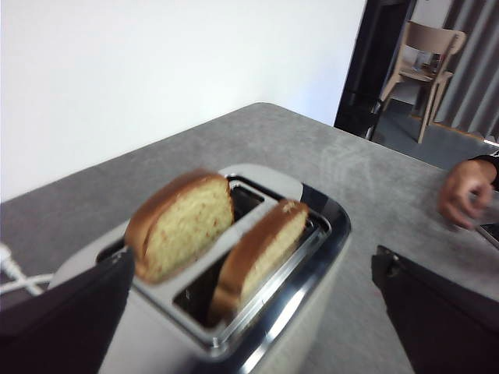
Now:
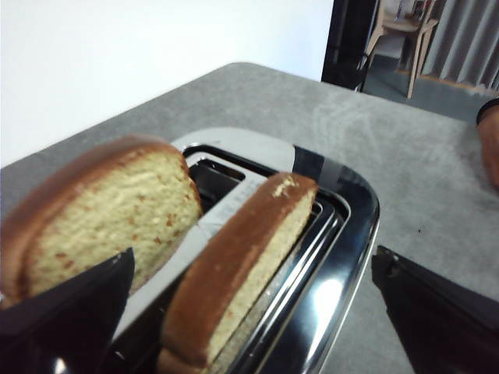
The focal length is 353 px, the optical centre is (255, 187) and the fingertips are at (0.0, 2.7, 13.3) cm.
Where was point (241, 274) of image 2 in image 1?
[263, 247]
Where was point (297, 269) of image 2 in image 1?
[292, 259]
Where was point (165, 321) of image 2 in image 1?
[221, 271]
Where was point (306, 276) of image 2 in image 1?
[296, 265]
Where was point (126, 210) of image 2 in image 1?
[195, 212]
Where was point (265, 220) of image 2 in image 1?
[277, 223]
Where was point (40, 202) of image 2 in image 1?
[159, 201]
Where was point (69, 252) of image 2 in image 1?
[166, 232]
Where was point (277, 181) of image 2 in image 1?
[284, 203]
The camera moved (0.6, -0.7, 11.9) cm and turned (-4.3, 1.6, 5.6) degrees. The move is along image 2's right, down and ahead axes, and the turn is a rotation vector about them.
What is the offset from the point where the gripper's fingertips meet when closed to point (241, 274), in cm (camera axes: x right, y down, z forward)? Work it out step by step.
In image 1: (263, 247)
Lens distortion: small
Corrected for the turn = (263, 247) rotated by (4.3, -1.6, -5.6) degrees = (258, 219)
Parallax in y = 219 − 274 = -55 px
Pixels from centre = 219 − 187 = 32 px
Depth = (focal length × move down − pixels from centre × move ahead) / parallax = (353 × (-0.7) − 32 × 11.9) / (-55) = (-247.1 − 380.8) / (-55) = -627.9 / (-55) = 11.4 cm
Right of the camera = (x − centre x) × depth / focal length = (241 − 255) × 11.4 / 353 = -0.5 cm
Down from the camera = (y − centre y) × depth / focal length = (274 − 187) × 11.4 / 353 = 2.8 cm
Offset = (right, down, depth) − fingertips = (-0.5, 2.8, 11.4) − (0.0, 2.7, 13.3) = (-0.5, 0.1, -1.9) cm
Would the fingertips close on that exact spot? yes
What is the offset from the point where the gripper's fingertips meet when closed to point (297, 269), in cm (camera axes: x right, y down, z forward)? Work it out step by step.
In image 1: (292, 259)
Lens distortion: small
Corrected for the turn = (292, 259) rotated by (4.3, -1.6, -5.6) degrees = (287, 228)
Parallax in y = 228 − 269 = -41 px
Pixels from centre = 228 − 187 = 41 px
Depth = (focal length × move down − pixels from centre × move ahead) / parallax = (353 × (-0.7) − 41 × 11.9) / (-41) = (-247.1 − 487.9) / (-41) = -735 / (-41) = 17.9 cm
Right of the camera = (x − centre x) × depth / focal length = (297 − 255) × 17.9 / 353 = 2.1 cm
Down from the camera = (y − centre y) × depth / focal length = (269 − 187) × 17.9 / 353 = 4.2 cm
Offset = (right, down, depth) − fingertips = (2.1, 4.2, 17.9) − (0.0, 2.7, 13.3) = (2.1, 1.5, 4.6) cm
Would the fingertips close on that exact spot? no
